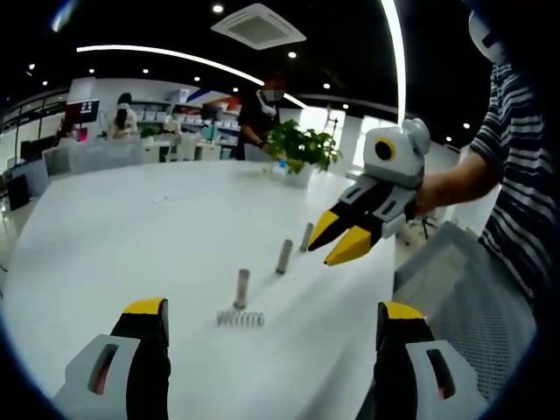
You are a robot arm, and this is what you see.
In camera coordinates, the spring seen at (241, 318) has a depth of 19.2cm.
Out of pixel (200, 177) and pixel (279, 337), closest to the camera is pixel (279, 337).
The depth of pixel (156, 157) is 219.3cm.
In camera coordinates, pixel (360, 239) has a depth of 15.7cm.
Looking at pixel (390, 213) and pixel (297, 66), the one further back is pixel (297, 66).
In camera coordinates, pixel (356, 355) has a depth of 15.8cm.
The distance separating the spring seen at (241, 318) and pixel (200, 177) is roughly 69.6cm.
